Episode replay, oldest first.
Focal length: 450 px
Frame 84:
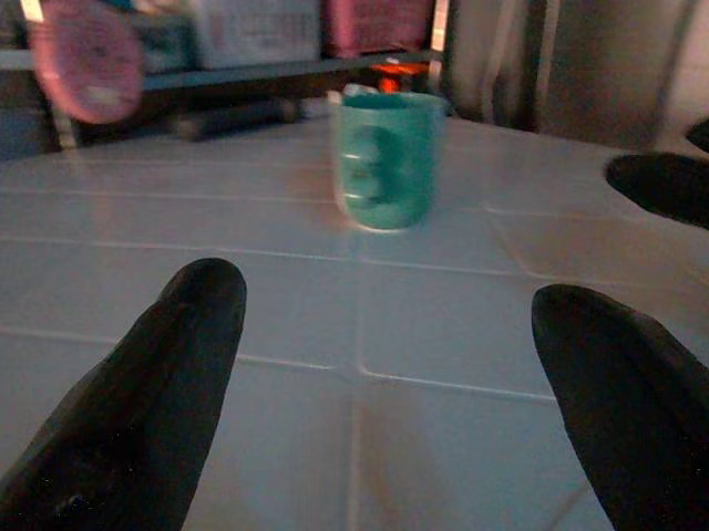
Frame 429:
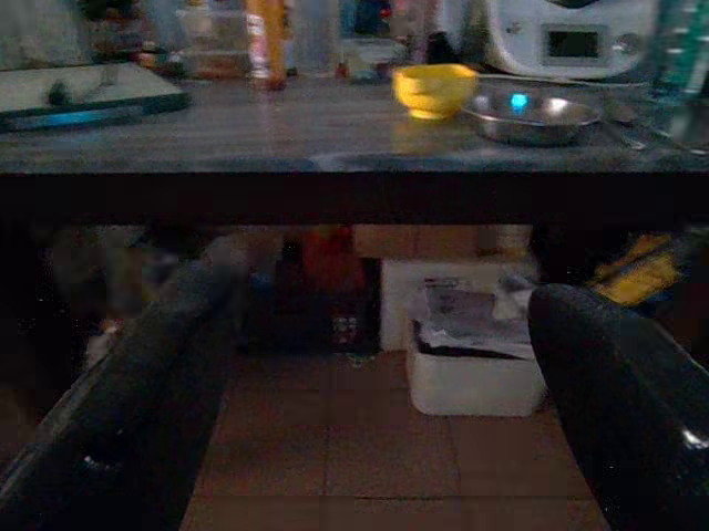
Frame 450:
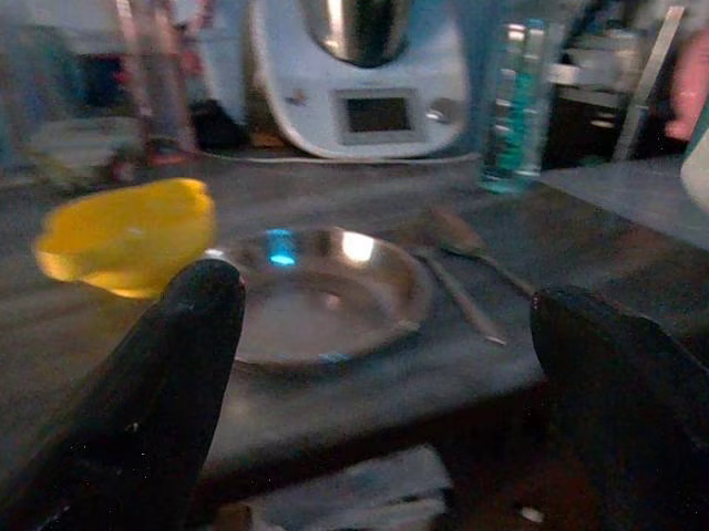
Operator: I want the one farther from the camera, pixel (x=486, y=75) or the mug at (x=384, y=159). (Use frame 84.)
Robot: pixel (x=486, y=75)
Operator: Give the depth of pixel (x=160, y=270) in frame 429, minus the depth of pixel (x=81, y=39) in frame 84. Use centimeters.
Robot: 45.8
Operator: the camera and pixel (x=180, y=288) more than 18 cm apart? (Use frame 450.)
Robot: no
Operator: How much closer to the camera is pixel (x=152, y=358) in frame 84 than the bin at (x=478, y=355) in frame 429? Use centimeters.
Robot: 84.4
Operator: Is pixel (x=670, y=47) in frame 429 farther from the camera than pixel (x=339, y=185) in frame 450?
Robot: yes
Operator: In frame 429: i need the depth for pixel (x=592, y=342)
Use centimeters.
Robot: 7.9
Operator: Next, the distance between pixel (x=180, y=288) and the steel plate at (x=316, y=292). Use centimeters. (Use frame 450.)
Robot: 21.6
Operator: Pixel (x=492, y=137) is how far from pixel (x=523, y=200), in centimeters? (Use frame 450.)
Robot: 8.3
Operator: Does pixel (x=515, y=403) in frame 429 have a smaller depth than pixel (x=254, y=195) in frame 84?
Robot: no
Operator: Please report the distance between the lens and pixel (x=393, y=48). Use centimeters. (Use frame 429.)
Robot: 81.2
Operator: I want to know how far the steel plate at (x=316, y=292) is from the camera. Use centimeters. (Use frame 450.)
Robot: 29.8
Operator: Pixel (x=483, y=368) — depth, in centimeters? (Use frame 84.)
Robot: 20.2
